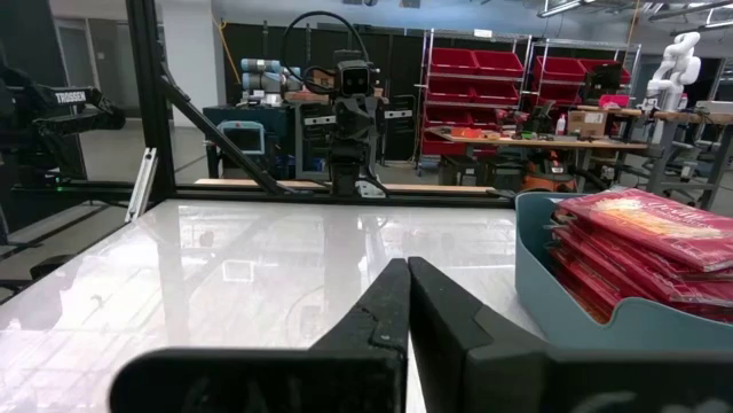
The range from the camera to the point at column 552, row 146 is 10 ft.
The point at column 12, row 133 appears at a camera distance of 2 ft.
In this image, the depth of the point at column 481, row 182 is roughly 9 ft.
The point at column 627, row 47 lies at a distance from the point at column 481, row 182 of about 9 ft.
